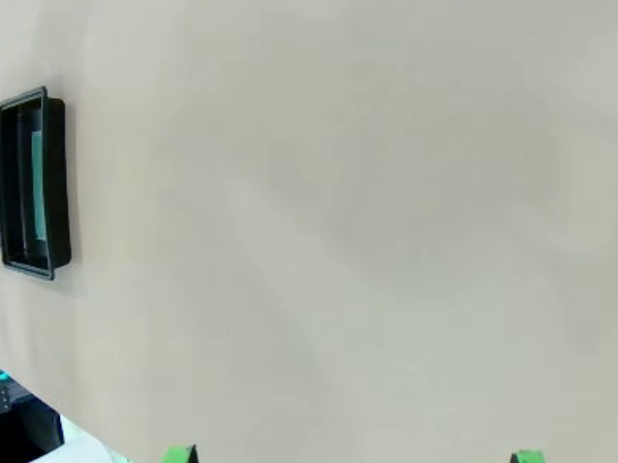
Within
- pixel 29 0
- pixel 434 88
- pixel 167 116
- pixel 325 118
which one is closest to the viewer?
pixel 434 88

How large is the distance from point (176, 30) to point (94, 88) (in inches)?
4.95

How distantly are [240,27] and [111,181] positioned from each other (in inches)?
7.65

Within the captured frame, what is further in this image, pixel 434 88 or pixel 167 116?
pixel 167 116

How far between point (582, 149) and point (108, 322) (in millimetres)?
440

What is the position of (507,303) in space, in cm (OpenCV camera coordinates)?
(10.1, 3.5, 27.5)

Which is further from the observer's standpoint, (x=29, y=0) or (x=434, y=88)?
(x=29, y=0)

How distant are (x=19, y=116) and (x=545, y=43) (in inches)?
21.59

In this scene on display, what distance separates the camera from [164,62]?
16.68 inches

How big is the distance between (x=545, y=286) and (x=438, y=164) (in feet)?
0.278

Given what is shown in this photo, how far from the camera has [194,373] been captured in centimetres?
44.2

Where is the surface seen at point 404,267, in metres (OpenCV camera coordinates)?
(0.053, 0.019, 0.312)

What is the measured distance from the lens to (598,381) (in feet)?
0.810

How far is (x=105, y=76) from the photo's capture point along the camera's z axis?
476mm

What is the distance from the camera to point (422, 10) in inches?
11.33

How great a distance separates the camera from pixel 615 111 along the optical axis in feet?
0.762

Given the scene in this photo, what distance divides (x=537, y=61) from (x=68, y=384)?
1.900ft

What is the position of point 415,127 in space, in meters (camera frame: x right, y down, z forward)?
(0.057, -0.057, 0.299)

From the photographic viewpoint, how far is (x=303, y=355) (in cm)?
36.6

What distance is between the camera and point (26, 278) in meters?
0.633

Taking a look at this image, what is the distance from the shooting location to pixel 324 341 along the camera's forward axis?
353mm

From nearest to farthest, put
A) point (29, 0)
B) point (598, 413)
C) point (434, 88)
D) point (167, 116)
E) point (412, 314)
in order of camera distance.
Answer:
point (598, 413) → point (434, 88) → point (412, 314) → point (167, 116) → point (29, 0)

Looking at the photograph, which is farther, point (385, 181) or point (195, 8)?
point (195, 8)
